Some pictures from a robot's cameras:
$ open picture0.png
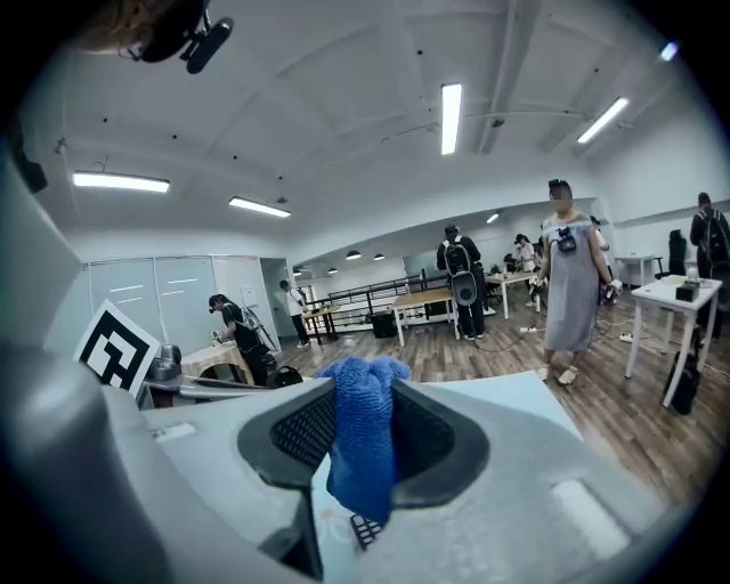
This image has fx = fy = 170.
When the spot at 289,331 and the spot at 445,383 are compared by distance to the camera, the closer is the spot at 445,383.
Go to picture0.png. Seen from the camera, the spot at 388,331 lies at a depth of 327 centimetres.
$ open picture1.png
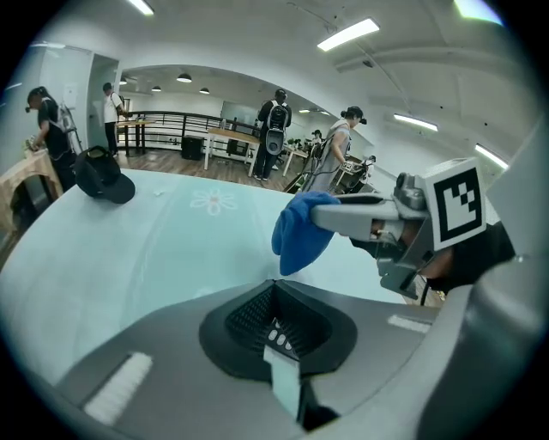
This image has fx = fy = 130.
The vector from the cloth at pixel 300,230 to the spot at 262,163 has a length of 258 centimetres.
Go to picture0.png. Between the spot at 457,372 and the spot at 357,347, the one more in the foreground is the spot at 457,372.
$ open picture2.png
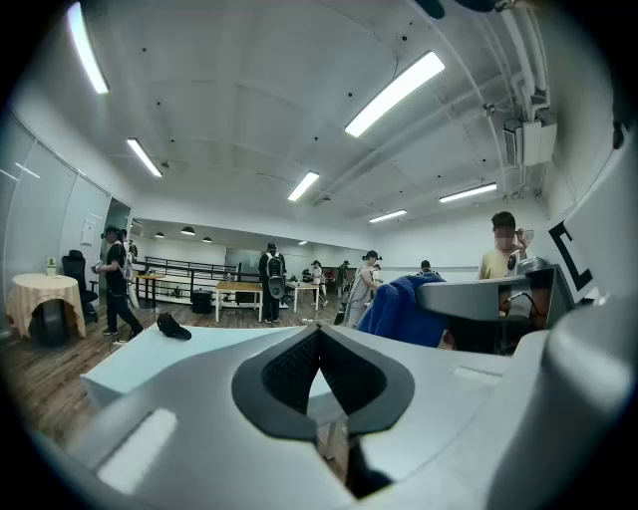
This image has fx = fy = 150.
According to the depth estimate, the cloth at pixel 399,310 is 13 centimetres from the camera.
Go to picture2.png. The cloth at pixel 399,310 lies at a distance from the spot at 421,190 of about 430 centimetres.
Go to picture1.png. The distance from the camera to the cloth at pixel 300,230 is 17 centimetres.
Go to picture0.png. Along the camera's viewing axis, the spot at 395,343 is 288 centimetres out.
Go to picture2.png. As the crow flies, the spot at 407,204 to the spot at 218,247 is 761 centimetres.
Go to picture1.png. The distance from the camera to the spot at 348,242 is 45 centimetres.
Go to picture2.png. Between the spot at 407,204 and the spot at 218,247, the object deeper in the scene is the spot at 218,247.
